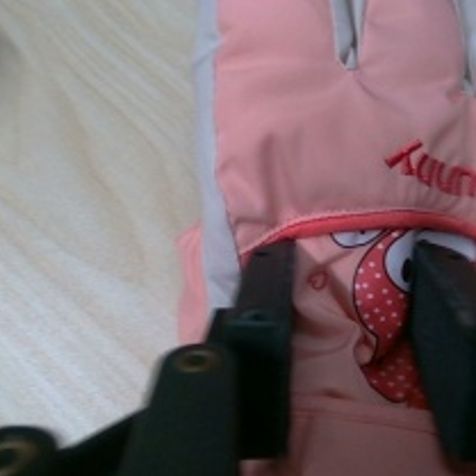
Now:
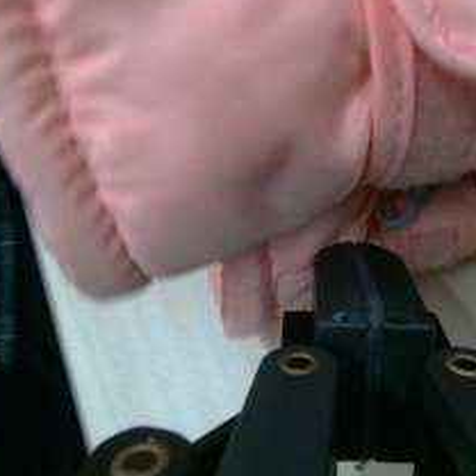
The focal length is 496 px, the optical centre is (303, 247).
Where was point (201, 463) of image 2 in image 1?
on the gripper
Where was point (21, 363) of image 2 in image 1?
out of view
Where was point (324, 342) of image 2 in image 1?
on the gripper
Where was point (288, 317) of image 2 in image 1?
on the gripper
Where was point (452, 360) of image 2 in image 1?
on the gripper
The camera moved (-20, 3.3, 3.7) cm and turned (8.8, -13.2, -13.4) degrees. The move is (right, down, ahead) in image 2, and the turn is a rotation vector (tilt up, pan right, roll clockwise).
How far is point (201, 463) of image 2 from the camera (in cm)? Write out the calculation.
In image 1: it moves with the camera, so can't triangulate
Estimated depth ≈ 6.0 cm
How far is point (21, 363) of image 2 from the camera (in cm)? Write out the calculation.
In image 1: out of view, so can't triangulate
Estimated depth ≈ 27.1 cm
